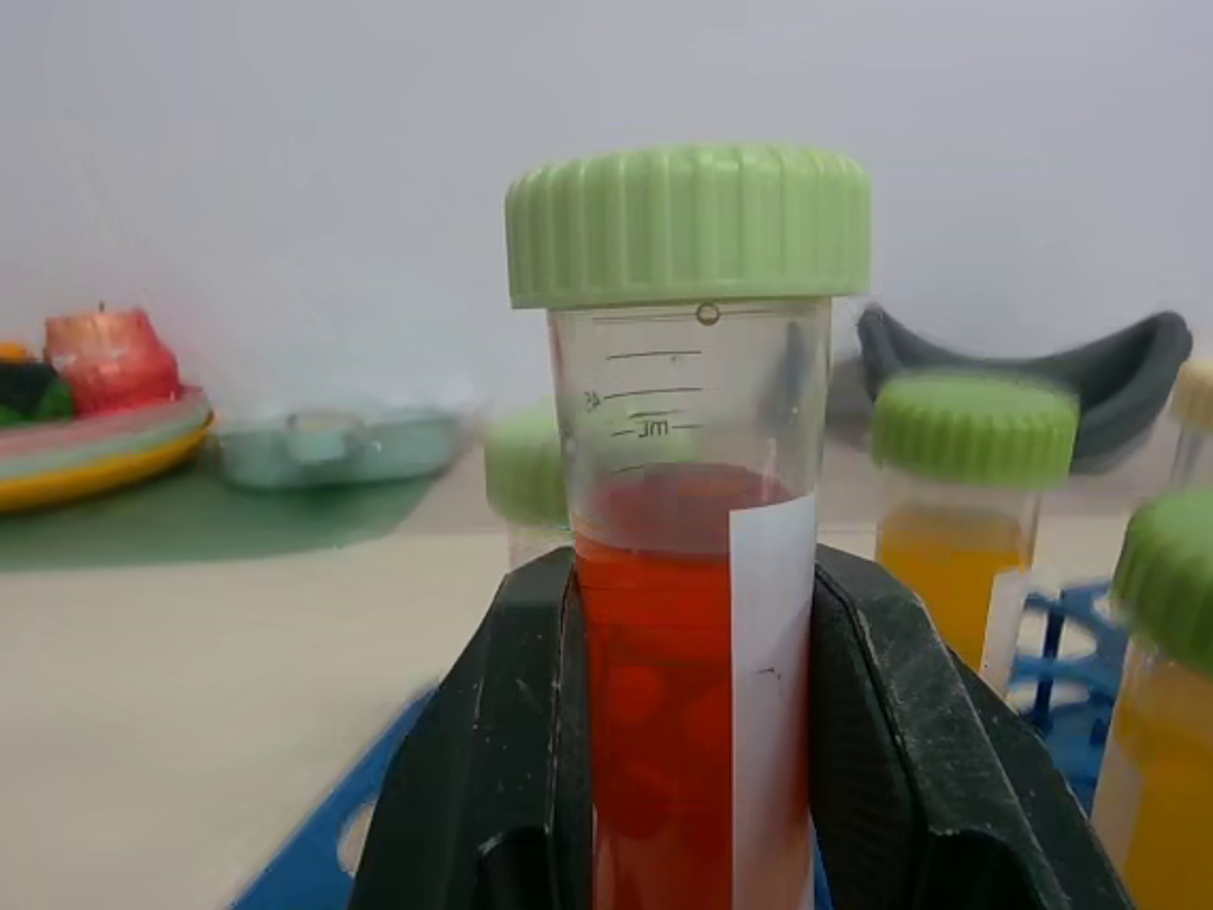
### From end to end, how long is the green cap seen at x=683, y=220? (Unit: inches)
~1.3 inches.

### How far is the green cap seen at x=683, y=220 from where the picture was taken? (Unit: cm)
~7.0 centimetres.

